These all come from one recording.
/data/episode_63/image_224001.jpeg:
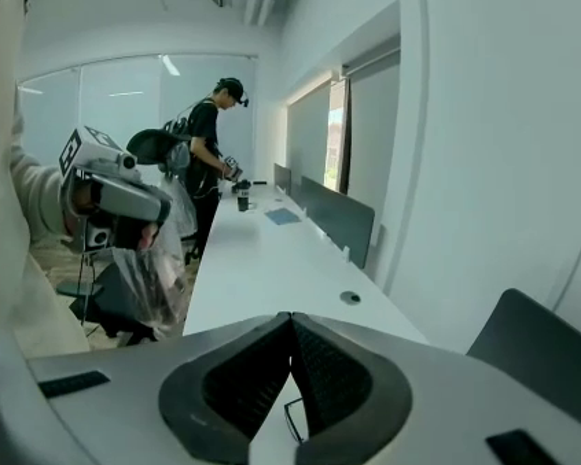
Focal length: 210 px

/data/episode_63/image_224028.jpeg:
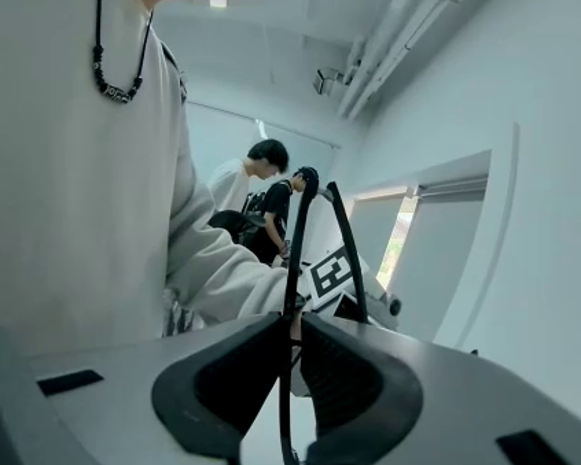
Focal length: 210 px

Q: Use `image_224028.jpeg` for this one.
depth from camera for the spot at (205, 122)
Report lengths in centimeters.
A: Along the camera's viewing axis, the spot at (205, 122) is 224.2 cm out.
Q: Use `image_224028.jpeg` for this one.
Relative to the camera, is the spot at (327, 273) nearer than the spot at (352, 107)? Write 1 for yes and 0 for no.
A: 1
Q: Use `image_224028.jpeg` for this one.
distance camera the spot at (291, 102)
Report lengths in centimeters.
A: Measured from the camera, the spot at (291, 102) is 220.7 cm away.
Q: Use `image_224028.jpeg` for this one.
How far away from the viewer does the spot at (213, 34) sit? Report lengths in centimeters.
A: The spot at (213, 34) is at a depth of 195.4 cm.
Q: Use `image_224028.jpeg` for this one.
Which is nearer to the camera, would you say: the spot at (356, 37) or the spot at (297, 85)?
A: Of the spot at (356, 37) and the spot at (297, 85), nearest the camera position is the spot at (356, 37).
